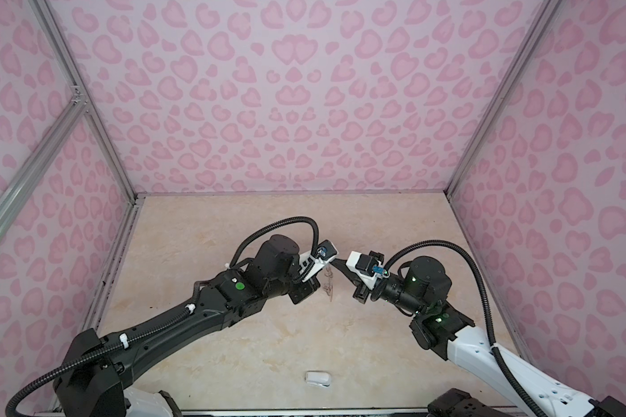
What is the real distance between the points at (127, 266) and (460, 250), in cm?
91.9
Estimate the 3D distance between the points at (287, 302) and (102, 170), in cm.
72.8
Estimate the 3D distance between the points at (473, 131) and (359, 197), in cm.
41.1
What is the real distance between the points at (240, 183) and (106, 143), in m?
0.456
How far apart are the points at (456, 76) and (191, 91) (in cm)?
74.6
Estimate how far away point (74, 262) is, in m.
0.950
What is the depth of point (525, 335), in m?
0.932
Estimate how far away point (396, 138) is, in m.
1.085
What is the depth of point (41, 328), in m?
0.815
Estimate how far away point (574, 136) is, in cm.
76.6
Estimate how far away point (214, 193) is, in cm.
125.3
